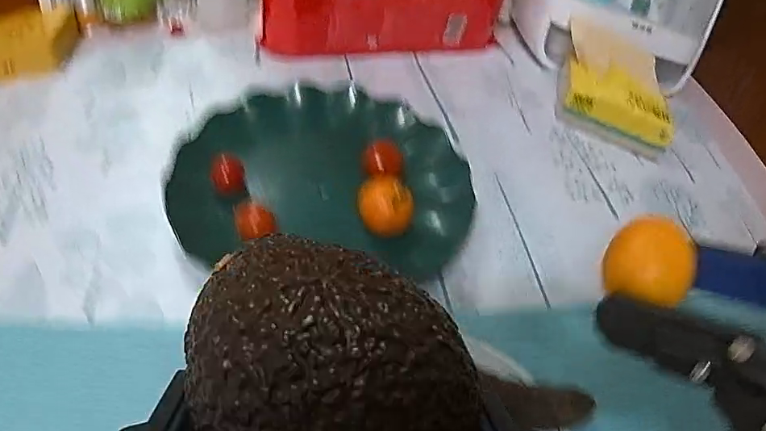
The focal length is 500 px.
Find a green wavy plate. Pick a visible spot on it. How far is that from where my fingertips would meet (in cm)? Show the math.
Where the fingertips would meet: at (322, 385), depth ≈ 13.1 cm
Green wavy plate: at (301, 144), depth ≈ 42.7 cm
Ahead = object depth - fingertip depth = 42.7 - 13.1 = 29.6 cm
Right of the fingertips ≈ -1.9 cm
Down from the fingertips ≈ -13.2 cm
Total distance = √(ahead² + right² + down²) = √(29.6² + (-1.9)² + (-13.2)²) = 32.5 cm
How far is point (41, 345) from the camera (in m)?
0.303
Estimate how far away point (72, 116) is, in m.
0.453
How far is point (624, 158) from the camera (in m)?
0.460
